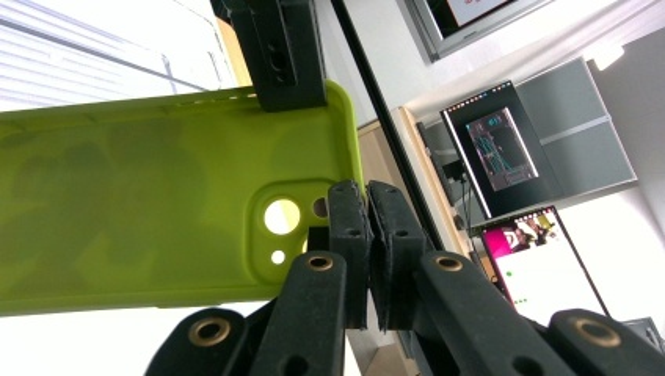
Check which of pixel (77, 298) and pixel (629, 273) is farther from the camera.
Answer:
Pixel (629, 273)
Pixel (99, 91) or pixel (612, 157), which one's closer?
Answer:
Pixel (99, 91)
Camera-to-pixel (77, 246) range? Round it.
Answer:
Approx. 11 cm
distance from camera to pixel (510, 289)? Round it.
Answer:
Approx. 161 cm
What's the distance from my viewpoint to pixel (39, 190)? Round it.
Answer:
Approx. 12 cm
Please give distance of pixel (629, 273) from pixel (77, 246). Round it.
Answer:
Approx. 281 cm
